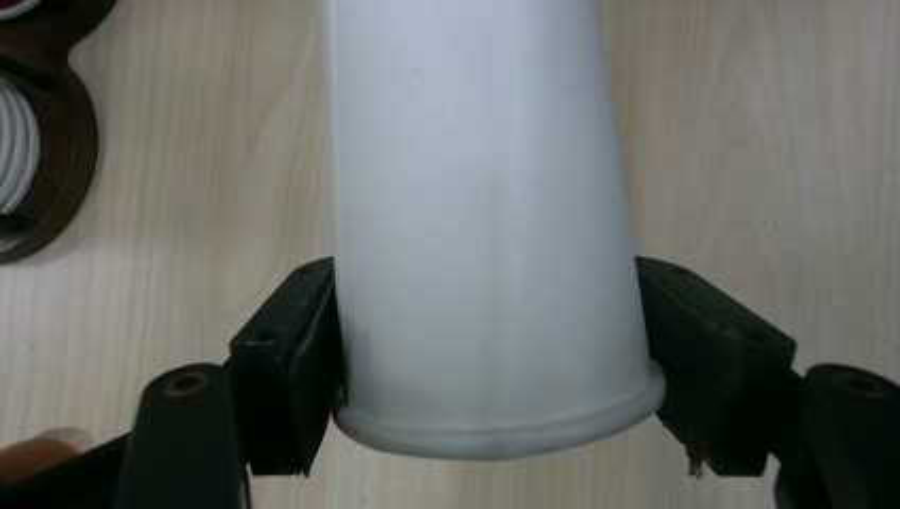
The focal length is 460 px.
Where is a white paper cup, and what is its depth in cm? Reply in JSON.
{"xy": [502, 367], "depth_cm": 6.7}
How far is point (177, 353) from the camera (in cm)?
19.6
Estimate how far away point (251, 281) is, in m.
0.19
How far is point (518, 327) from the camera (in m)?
0.07
